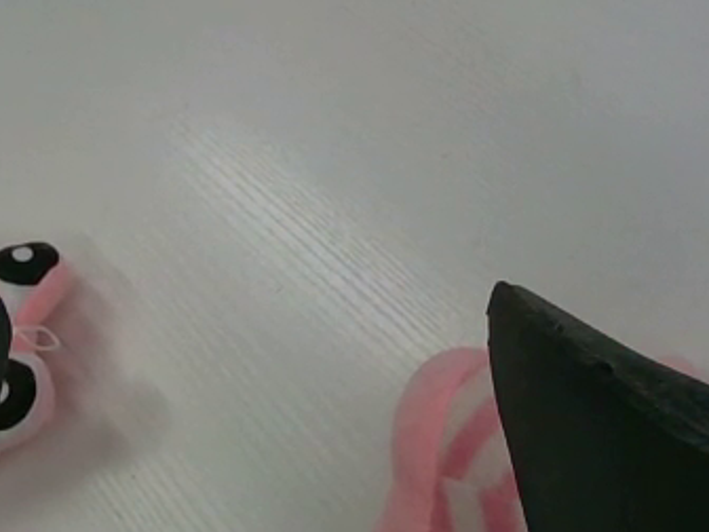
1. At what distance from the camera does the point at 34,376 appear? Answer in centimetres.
Estimated at 31.6 centimetres.
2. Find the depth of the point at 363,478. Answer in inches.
13.4 inches or so.
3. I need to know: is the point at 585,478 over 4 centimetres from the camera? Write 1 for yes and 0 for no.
1
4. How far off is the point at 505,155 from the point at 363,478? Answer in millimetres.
Straight line: 149 millimetres.
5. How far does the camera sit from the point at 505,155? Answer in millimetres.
The depth is 368 millimetres.
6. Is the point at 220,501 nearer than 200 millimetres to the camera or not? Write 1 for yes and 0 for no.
0
